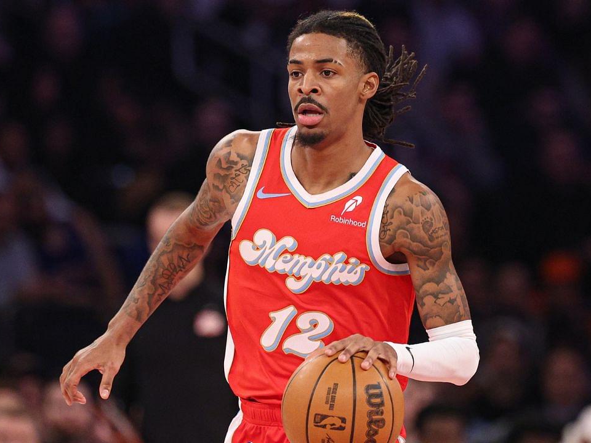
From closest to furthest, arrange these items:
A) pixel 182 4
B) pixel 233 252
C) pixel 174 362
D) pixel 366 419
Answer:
pixel 366 419 → pixel 233 252 → pixel 174 362 → pixel 182 4

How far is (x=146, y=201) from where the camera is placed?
61.4ft

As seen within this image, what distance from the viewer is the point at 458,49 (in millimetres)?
24025

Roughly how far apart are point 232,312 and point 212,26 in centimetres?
1402

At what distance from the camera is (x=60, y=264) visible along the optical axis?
59.5ft

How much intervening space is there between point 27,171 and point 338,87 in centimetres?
1056

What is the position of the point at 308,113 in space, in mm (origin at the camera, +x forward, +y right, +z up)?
(8414, 47, 399)

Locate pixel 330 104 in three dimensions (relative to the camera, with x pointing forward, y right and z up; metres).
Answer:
(8.40, 0.13, 0.43)

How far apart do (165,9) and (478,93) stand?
3.29 metres

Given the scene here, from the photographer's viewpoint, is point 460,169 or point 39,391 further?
point 460,169

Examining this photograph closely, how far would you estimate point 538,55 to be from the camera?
2303 cm

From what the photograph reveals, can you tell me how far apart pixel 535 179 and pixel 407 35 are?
8.32 feet

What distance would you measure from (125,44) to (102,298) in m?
4.78

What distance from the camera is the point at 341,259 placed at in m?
8.34

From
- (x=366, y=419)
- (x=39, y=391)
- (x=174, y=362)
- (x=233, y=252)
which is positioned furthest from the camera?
(x=39, y=391)

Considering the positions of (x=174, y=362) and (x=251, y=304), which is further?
(x=174, y=362)

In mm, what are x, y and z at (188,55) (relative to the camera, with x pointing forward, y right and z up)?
(22376, -1048, 1634)

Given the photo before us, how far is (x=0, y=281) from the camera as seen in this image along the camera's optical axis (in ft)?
59.2

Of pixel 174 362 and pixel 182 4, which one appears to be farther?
pixel 182 4

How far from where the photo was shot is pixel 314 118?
8375 millimetres

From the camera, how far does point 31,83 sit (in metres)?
19.9

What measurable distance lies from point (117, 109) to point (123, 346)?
40.3ft

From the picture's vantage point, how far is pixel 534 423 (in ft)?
48.5
